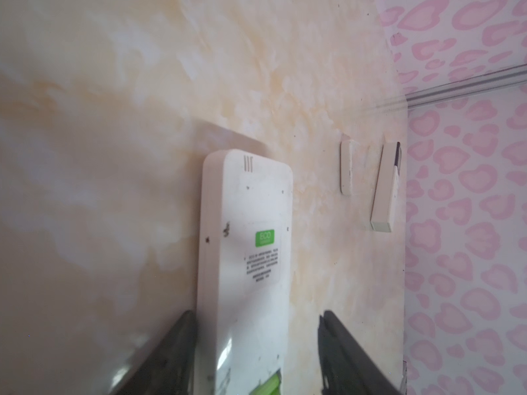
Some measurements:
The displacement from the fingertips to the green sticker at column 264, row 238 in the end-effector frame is 0.004 m to the right, 0.023 m up and 0.027 m forward.
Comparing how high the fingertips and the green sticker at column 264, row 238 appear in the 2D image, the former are lower.
